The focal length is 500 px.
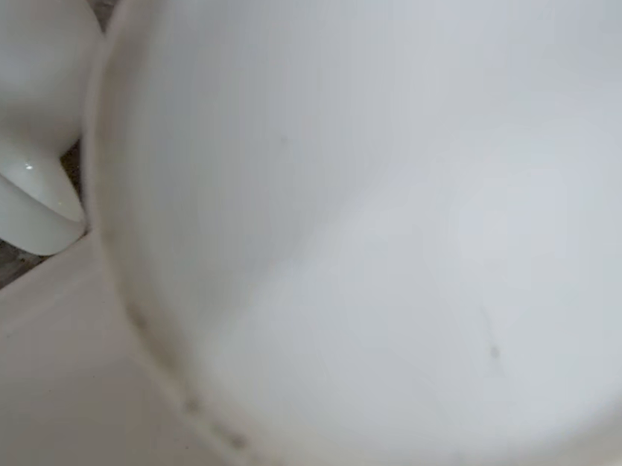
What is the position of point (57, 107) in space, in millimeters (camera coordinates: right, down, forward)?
(-87, -42, 198)

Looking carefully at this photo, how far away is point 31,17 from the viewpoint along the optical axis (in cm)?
17.9

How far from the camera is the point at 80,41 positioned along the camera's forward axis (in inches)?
7.97

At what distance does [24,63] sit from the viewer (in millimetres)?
180

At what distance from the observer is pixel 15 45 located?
176 mm

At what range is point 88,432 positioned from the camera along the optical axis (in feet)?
0.622

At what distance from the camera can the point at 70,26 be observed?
0.198 m

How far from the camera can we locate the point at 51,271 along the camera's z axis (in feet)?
0.649

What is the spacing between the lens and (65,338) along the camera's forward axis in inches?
7.82

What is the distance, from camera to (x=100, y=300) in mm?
200

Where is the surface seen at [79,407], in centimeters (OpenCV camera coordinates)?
(-7.7, 5.7, 19.2)

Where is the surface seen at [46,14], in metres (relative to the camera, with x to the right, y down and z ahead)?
(-0.085, -0.068, 0.186)
